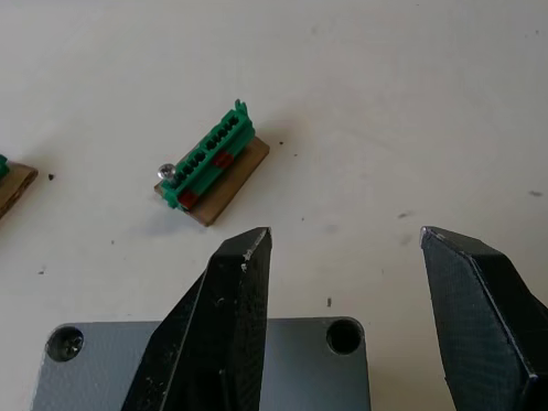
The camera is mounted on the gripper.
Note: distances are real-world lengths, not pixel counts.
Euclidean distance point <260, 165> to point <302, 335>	99 mm.
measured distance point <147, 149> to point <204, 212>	42 mm.
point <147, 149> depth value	189 mm.
